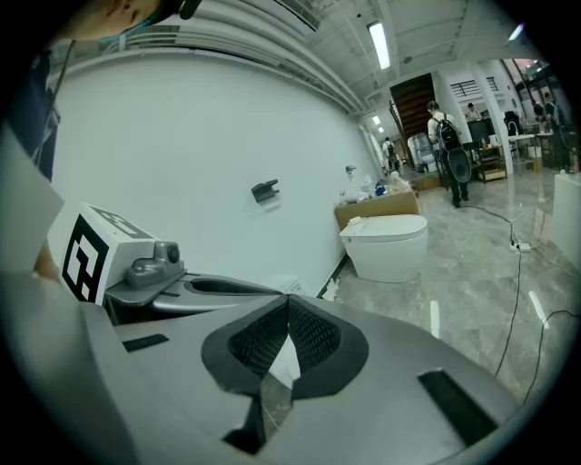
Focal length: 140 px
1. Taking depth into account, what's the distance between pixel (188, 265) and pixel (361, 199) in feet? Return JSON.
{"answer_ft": 5.0}
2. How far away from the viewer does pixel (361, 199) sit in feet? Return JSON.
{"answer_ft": 4.3}
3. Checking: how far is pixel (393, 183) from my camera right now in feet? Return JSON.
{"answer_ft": 3.8}
